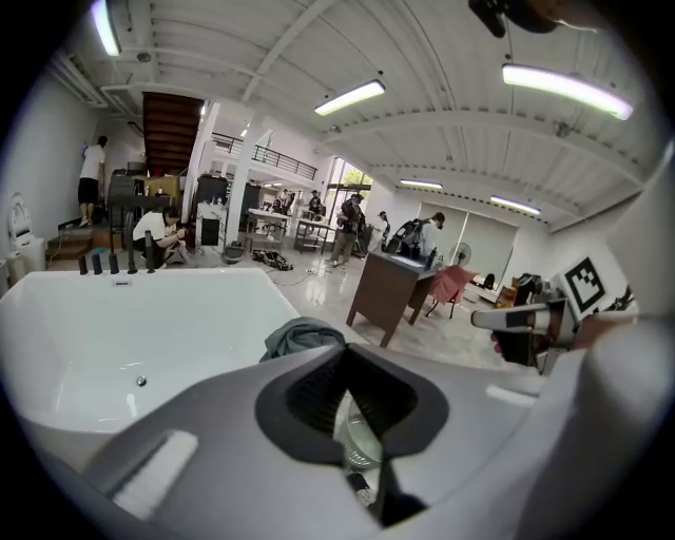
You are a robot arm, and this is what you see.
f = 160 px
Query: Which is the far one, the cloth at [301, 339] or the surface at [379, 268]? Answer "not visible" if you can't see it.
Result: The surface at [379, 268].
